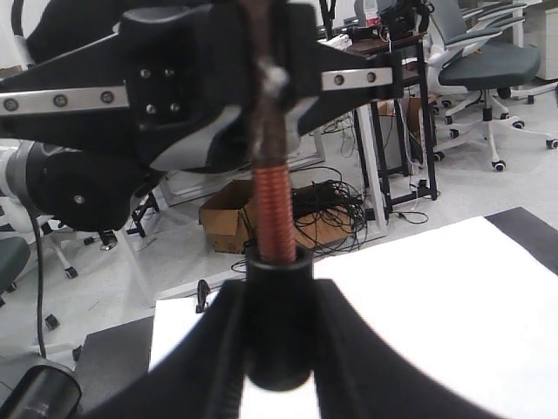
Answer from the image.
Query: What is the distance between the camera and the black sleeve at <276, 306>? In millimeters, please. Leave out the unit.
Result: 101
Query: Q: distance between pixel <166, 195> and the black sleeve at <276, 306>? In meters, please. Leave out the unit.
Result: 3.098
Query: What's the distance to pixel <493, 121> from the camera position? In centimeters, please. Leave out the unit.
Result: 259.4
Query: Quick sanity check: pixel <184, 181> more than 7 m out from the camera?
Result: no
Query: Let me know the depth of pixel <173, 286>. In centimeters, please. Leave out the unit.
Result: 212.9
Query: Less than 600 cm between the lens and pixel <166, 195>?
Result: yes
